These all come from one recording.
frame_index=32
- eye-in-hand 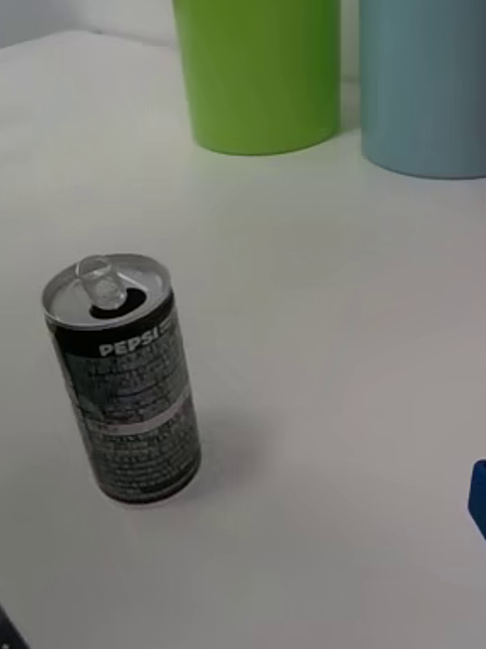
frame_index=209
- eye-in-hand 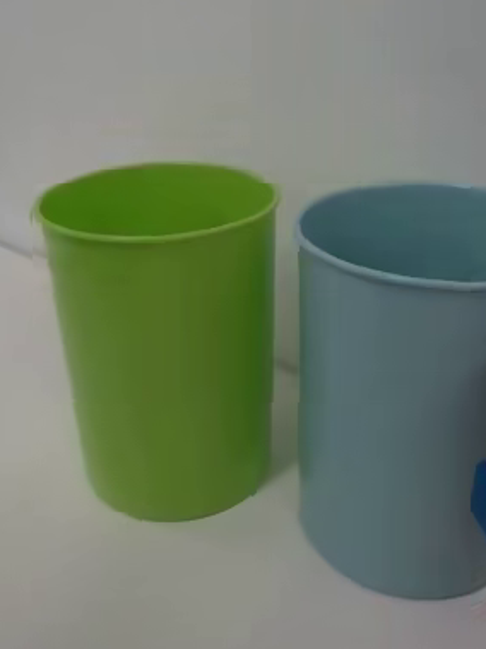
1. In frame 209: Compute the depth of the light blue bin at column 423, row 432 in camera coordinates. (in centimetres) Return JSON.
{"estimate_cm": 36.6}
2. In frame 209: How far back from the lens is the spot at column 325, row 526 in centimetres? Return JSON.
{"estimate_cm": 44.4}
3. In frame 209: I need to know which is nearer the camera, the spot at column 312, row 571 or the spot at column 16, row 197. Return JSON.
{"estimate": "spot at column 312, row 571"}
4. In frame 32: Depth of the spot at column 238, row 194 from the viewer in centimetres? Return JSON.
{"estimate_cm": 56.0}
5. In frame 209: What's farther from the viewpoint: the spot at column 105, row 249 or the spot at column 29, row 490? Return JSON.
{"estimate": "spot at column 29, row 490"}
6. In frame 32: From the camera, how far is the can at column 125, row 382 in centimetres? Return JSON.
{"estimate_cm": 26.2}
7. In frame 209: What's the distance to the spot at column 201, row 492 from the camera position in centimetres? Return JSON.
{"estimate_cm": 48.3}
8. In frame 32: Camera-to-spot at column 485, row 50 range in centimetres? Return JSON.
{"estimate_cm": 48.4}
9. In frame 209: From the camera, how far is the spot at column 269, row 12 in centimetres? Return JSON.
{"estimate_cm": 53.9}
